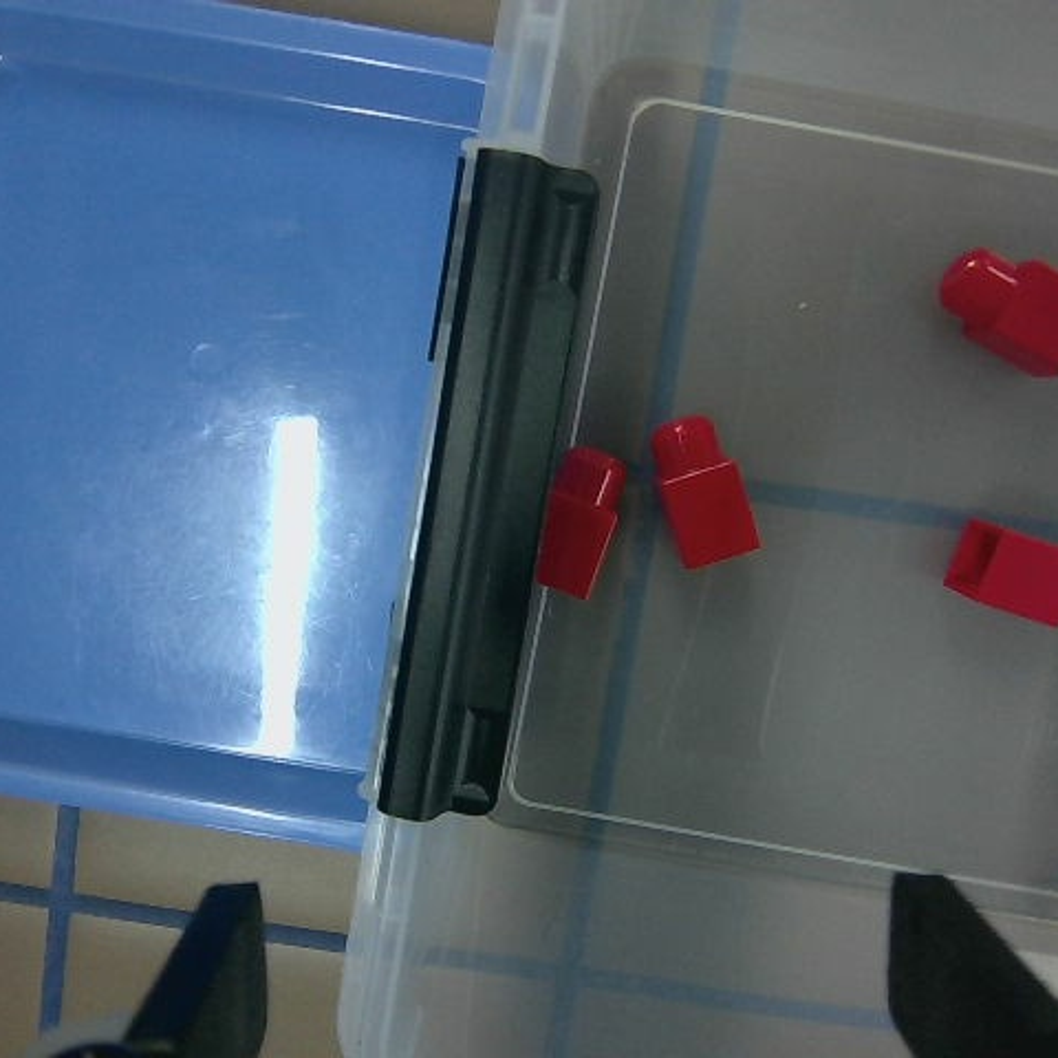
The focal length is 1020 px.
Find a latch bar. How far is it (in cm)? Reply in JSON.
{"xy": [486, 488], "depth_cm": 27.3}
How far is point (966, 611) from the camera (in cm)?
44.9
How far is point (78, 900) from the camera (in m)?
0.485
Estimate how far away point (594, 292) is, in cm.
43.2
